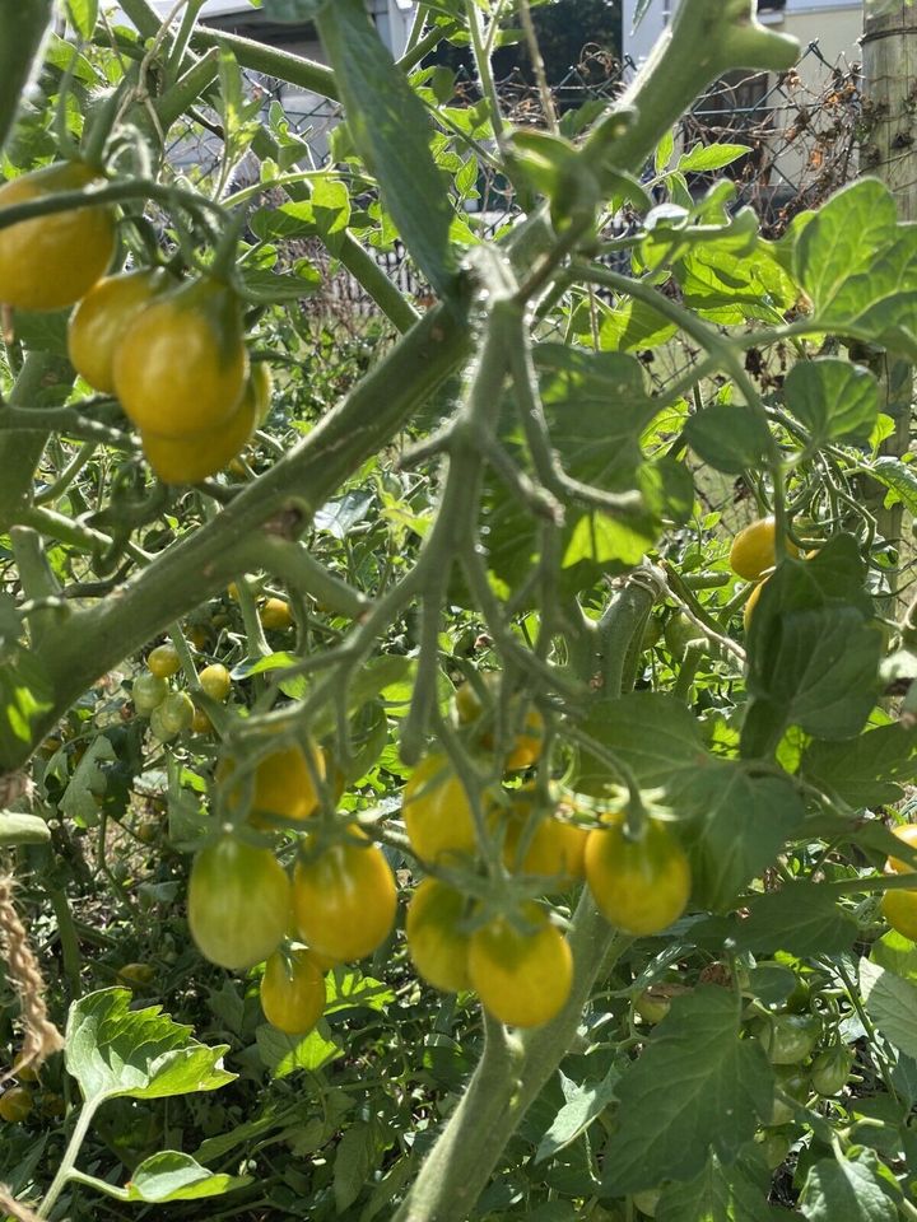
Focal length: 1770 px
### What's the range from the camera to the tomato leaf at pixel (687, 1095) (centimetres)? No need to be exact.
53 cm.

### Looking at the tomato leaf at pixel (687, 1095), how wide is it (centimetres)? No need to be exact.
4 cm.

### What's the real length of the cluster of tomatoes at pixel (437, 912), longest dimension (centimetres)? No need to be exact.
12 cm.

